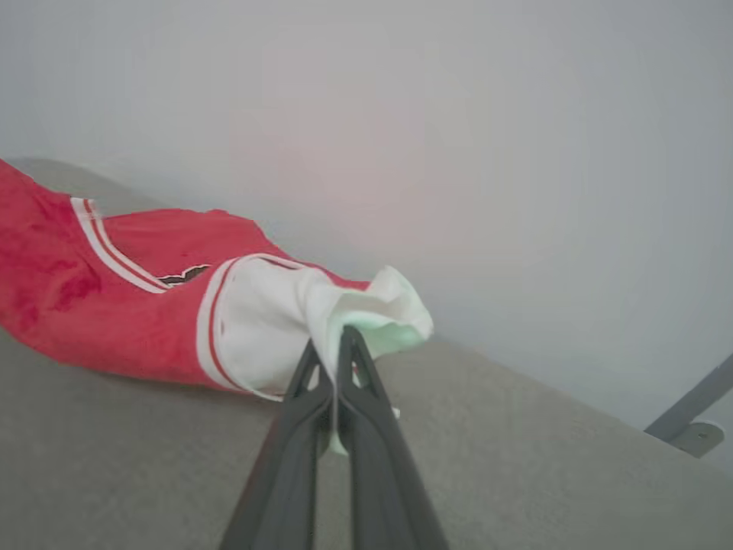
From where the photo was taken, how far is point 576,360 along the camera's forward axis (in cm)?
48.1

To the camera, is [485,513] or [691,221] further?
[691,221]

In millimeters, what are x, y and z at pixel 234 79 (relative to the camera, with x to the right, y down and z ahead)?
(-158, -235, 433)

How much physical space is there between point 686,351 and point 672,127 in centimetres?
24.0

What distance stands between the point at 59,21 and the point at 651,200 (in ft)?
2.46

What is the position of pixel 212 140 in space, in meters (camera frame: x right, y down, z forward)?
(-0.207, -0.181, 0.487)

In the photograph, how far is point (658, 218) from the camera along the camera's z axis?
38.1cm

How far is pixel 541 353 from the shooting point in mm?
491

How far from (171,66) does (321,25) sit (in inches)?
8.40

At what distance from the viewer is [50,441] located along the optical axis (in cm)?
20.5

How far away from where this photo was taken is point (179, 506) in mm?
198

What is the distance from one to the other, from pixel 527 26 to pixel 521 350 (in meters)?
0.35

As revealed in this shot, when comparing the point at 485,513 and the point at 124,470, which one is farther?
the point at 485,513

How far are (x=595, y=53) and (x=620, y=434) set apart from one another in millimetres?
323

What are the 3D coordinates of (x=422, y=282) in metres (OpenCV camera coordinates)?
(0.071, 0.009, 0.494)

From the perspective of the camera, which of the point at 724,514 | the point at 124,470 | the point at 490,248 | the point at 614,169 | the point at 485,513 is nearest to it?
the point at 124,470

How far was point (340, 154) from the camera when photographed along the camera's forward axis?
17.46 inches

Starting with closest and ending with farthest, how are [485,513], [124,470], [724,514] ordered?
[124,470] → [485,513] → [724,514]

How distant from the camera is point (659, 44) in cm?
31.8

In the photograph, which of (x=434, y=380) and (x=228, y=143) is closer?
(x=434, y=380)

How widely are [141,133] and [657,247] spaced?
65.1cm

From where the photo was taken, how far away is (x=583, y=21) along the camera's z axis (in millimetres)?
324

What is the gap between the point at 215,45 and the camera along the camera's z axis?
419 millimetres
